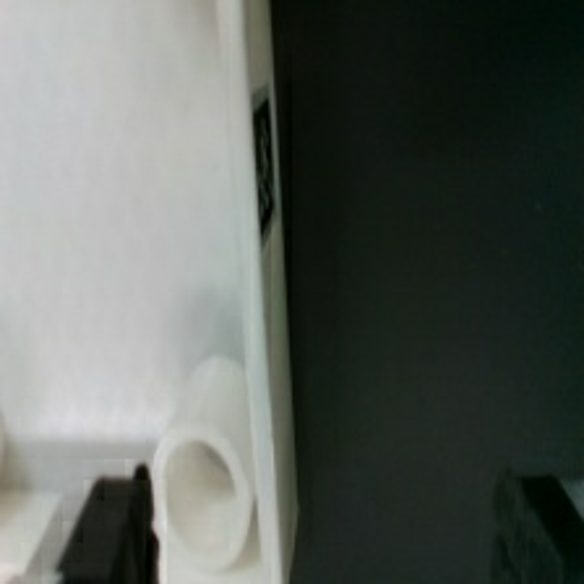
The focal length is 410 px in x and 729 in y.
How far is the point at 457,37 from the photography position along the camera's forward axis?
0.121m

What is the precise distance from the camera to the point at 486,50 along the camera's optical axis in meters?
0.120

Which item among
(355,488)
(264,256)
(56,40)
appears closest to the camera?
(264,256)

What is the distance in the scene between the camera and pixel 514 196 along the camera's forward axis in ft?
0.418

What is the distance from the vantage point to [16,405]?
0.560ft

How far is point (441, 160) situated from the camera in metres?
0.129

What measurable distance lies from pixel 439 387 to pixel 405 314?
2.0 centimetres

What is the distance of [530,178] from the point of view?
0.126 meters

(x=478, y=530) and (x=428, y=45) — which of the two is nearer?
(x=428, y=45)

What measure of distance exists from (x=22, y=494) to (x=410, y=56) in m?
0.185

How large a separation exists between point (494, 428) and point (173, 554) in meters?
0.114

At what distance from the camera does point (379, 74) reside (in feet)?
0.413

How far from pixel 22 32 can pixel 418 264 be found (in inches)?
5.52

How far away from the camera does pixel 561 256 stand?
0.129 metres

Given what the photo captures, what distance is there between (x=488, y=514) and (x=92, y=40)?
16.7 centimetres

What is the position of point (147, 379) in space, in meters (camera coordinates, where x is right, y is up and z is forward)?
(-0.058, -0.020, 0.159)

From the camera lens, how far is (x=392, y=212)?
13.4cm

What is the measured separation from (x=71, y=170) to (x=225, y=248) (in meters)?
0.058

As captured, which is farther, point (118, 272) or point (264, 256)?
point (118, 272)

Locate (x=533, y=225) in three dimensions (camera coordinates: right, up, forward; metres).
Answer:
(0.074, 0.011, 0.129)

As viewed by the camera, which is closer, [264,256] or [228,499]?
[264,256]

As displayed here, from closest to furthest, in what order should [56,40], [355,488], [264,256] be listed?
[264,256] → [56,40] → [355,488]

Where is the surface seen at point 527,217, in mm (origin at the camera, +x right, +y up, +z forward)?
(72, 12, 128)
